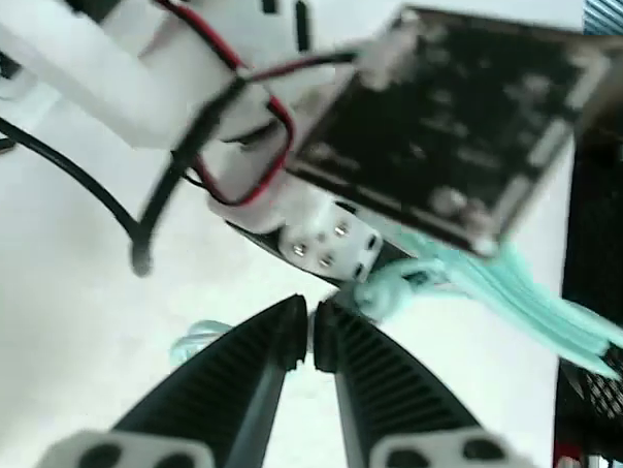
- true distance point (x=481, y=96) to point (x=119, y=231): 9 inches
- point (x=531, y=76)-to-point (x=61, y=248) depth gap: 7 inches
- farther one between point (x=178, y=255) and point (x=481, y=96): point (x=178, y=255)
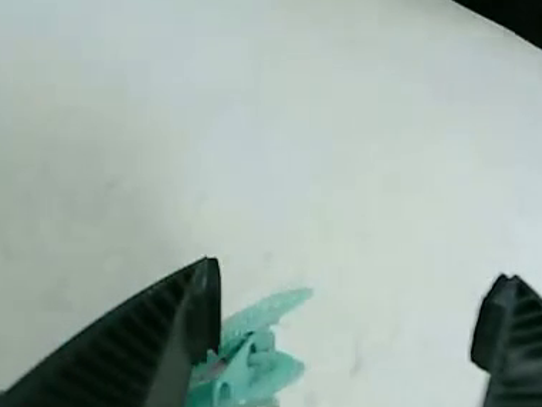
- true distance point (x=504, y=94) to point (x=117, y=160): 10 inches
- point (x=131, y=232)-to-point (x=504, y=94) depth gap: 3 inches
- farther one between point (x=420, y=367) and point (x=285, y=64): point (x=285, y=64)
